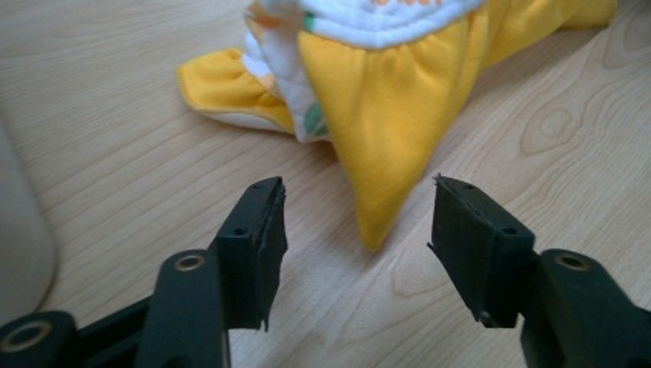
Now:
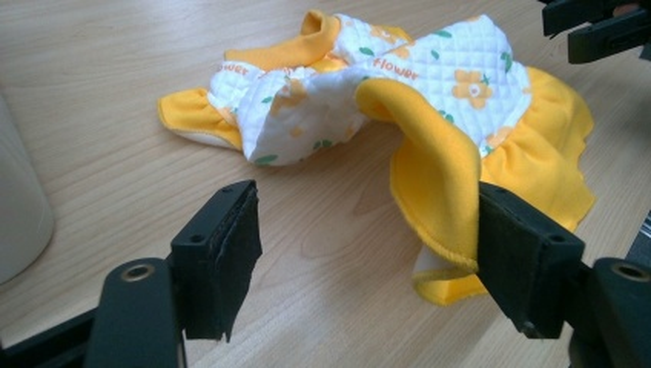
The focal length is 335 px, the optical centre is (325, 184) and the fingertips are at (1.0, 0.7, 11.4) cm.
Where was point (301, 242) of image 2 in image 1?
[392, 269]
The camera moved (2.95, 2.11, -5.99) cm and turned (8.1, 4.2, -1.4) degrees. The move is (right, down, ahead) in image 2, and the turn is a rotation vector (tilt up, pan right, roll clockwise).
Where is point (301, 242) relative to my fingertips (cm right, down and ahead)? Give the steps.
Same point in image 1: (392, 269)
Lens distortion: small
With the camera's turn undone = (392, 269) rotated by (-8.1, -4.2, 1.4) degrees = (367, 322)
Disparity in y = 322 - 242 = 80 px
Pixels from centre = 322 - 184 = 138 px
Depth = (focal length * move down - pixels from centre * move ahead) / disparity = (335 * 2.11 - 138 * (-5.99)) / 80 = (706.85 - (-826.62)) / 80 = 1533.47 / 80 = 19.2 cm
Right of the camera = (x - centre x) * depth / focal length = (301 - 325) * 19.2 / 335 = -1.4 cm
Down from the camera = (y - centre y) * depth / focal length = (242 - 184) * 19.2 / 335 = 3.3 cm
Offset = (right, down, depth) - fingertips = (-1.4, 3.3, 19.2) - (1.0, 0.7, 11.4) = (-2.4, 2.6, 7.8) cm
Between the fingers? no
